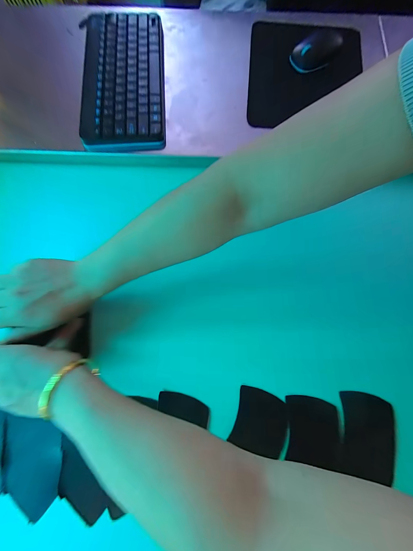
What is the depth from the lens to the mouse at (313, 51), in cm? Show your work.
Opposite edges: (294, 69), (338, 32)
True size across the view ≈ 10.8 cm
Size in the image = √((338 − 294)² + (69 − 32)²) = 57 px
Focal length ≈ 230 px
Distance from the camera = focal length × true size ÷ size in the image = 230 × 10.8 ÷ 57 = 43.6 cm
